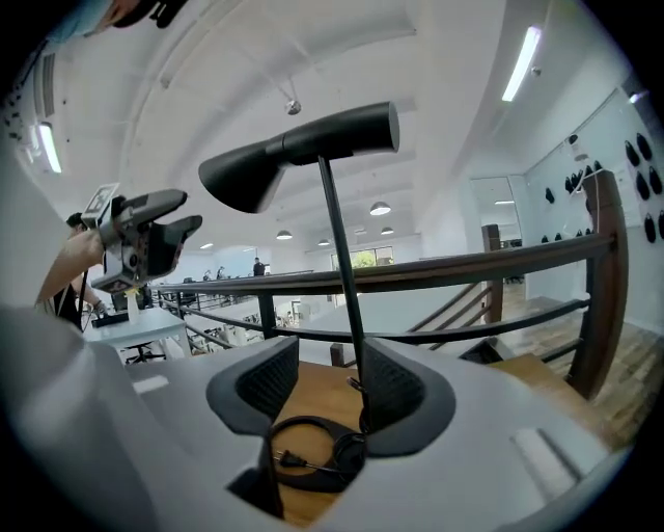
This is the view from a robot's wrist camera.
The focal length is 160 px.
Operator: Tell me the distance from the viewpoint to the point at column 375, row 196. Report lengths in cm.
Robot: I'd estimate 484.0 centimetres.
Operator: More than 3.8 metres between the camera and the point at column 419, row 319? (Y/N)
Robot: N
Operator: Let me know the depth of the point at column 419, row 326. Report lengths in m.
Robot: I'd say 1.637 metres.
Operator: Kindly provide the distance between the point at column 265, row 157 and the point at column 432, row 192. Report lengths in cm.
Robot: Somewhere around 403.4 centimetres.
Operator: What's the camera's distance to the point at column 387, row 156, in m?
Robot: It's about 3.363 metres away.
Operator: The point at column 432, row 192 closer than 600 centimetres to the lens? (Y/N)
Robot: Y
